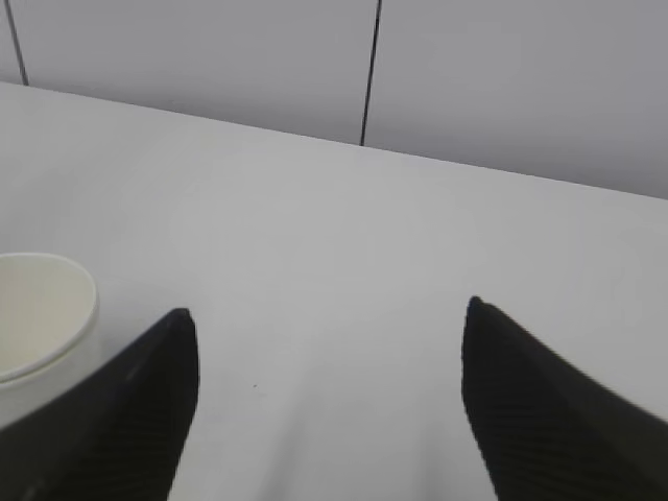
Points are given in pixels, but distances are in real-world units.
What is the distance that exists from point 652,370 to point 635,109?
1.060 ft

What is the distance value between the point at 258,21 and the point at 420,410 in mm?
439

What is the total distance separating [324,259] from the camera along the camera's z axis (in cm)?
40.4

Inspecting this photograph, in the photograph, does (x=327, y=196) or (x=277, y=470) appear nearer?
(x=277, y=470)

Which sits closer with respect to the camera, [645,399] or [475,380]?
[475,380]

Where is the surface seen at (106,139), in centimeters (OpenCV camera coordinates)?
(-23.9, -9.6, 53.6)

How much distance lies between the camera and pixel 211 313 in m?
0.345

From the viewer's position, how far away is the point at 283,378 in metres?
0.305

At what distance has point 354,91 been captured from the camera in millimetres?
582

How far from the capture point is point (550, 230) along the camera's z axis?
47.1cm

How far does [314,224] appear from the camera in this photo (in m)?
0.442

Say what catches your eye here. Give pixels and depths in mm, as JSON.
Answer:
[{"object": "cup", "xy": [41, 312], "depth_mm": 253}]

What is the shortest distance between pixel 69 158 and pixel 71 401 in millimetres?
481

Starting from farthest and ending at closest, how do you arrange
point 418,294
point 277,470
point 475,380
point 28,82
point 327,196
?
point 28,82
point 327,196
point 418,294
point 277,470
point 475,380

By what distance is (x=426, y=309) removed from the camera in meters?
0.367

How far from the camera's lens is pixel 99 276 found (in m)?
0.365

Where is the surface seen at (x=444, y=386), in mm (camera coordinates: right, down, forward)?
(65, 94, 311)

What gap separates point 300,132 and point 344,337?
1.139 feet
